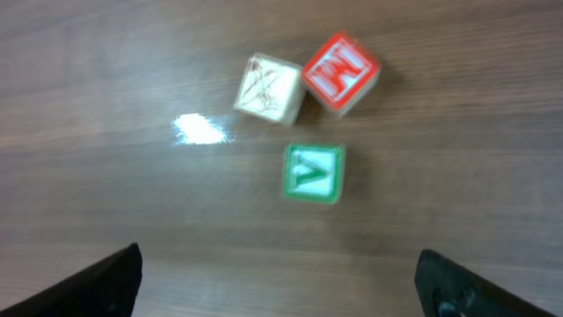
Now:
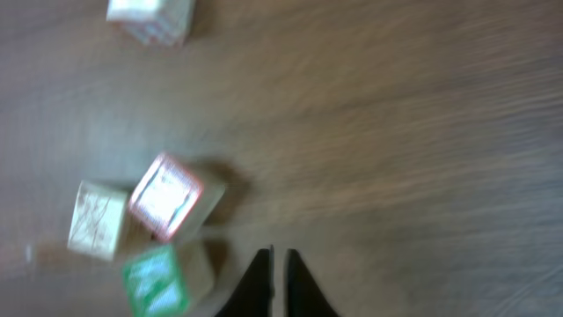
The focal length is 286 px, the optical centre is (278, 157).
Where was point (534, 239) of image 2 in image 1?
out of view
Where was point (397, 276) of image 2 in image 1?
[541, 177]
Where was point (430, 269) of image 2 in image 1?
out of view
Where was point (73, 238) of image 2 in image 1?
[243, 98]
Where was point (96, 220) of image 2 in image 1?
[267, 83]
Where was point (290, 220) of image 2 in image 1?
[438, 115]
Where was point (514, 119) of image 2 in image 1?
out of view
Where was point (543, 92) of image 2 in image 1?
out of view
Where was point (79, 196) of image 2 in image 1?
[253, 61]
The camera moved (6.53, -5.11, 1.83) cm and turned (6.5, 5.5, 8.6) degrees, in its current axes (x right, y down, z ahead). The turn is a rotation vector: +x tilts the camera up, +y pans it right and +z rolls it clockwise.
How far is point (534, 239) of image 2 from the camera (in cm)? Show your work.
Same point in image 1: out of view, so can't triangulate
Depth ≈ 13.1 cm
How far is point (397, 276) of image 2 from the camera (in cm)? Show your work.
Same point in image 1: (541, 177)
Lens distortion: small
Without the rotation = (541, 177) rotated by (-6.5, -5.5, -8.6) degrees = (498, 172)
Disparity in y = 172 − 276 = -104 px
Pixels from centre = 172 − 157 = 15 px
Depth = (focal length × move down − pixels from centre × move ahead) / disparity = (286 × (-5.11) − 15 × 1.83) / (-104) = (-1461.46 − 27.45) / (-104) = -1488.91 / (-104) = 14.3 cm
